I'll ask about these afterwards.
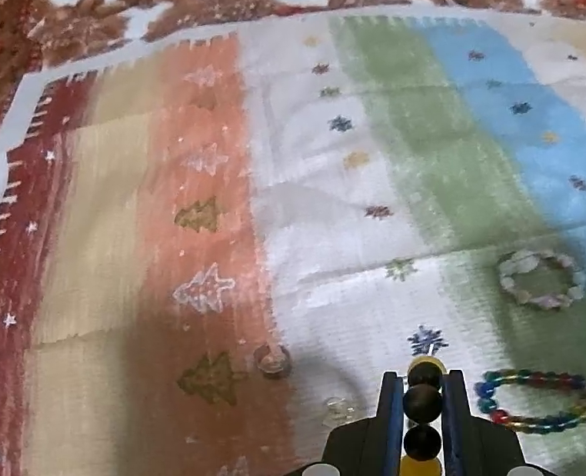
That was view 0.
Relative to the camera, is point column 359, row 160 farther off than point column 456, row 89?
no
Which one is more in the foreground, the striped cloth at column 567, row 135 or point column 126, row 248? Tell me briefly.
Point column 126, row 248, by the look of it.
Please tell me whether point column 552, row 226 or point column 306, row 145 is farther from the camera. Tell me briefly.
Point column 306, row 145 is further.
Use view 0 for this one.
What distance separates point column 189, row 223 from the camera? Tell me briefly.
Approximately 36.1 centimeters.
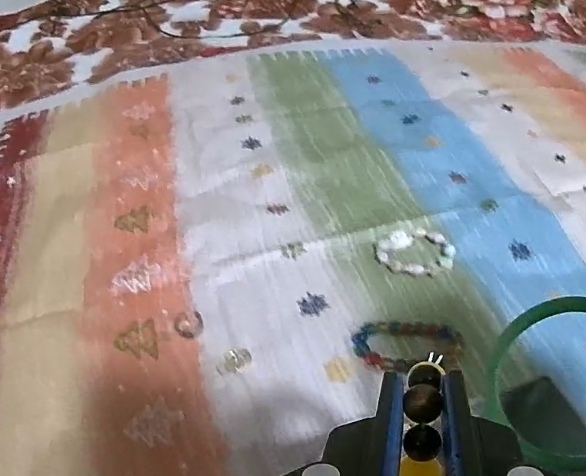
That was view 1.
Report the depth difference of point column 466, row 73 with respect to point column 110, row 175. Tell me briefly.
Approximately 17.6 centimeters.
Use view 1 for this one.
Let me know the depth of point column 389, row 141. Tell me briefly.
I'd say 51.7 centimeters.
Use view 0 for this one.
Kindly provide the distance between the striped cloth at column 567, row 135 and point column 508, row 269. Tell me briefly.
roughly 20.2 centimeters
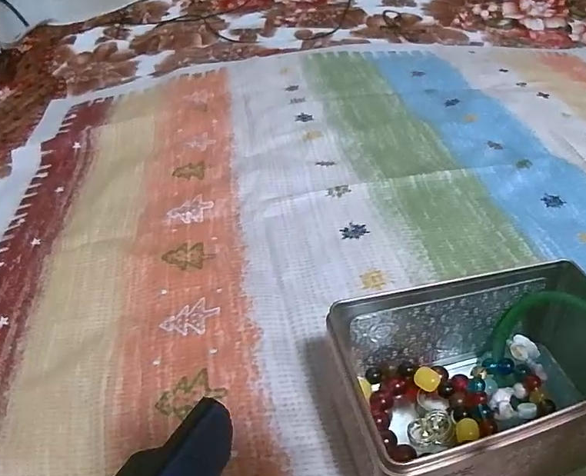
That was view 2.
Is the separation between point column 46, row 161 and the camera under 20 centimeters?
no
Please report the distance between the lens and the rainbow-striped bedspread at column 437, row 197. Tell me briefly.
I'd estimate 40.7 centimeters.
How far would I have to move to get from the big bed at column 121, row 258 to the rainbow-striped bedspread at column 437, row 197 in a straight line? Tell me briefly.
About 27.9 centimeters apart.
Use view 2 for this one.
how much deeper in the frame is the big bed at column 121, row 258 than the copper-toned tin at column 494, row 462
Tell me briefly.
Around 22.1 centimeters, I think.
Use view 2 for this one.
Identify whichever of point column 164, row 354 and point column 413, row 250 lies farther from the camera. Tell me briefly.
Point column 413, row 250 is deeper.
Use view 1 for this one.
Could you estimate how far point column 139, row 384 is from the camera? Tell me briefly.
Point column 139, row 384 sits about 30.7 centimeters away.
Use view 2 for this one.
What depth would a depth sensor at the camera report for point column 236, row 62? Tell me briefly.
It's about 75.5 centimeters away.
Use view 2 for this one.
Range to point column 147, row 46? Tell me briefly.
Approximately 85.4 centimeters.
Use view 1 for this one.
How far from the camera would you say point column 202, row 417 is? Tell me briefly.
I'd say 28.6 centimeters.
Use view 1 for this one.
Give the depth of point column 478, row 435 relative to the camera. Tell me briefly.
Approximately 8.3 centimeters.
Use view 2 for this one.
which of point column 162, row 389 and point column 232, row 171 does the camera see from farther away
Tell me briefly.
It would be point column 232, row 171.
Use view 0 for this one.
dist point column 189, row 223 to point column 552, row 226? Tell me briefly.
Looks like 28.4 centimeters.
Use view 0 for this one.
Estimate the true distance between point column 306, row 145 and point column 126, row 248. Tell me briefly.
Around 17.6 centimeters.
